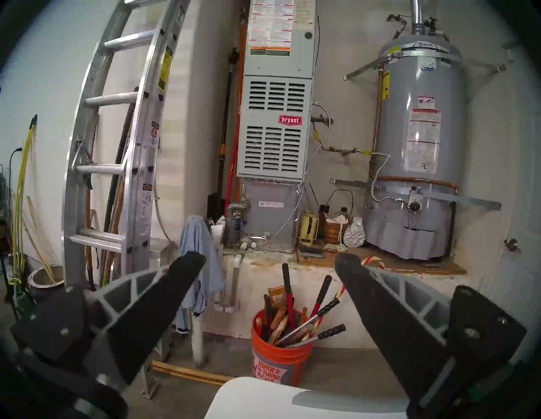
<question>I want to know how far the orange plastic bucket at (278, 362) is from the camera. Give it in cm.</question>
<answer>85.0cm.</answer>
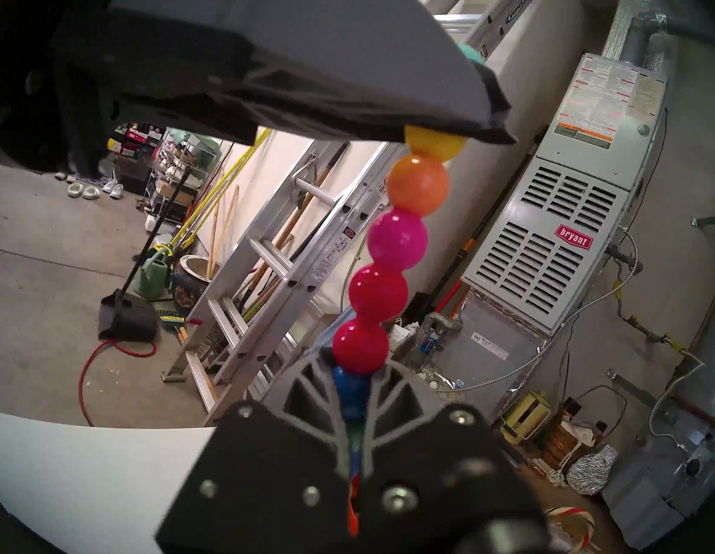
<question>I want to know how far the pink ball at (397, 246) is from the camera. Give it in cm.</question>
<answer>10.0cm.</answer>
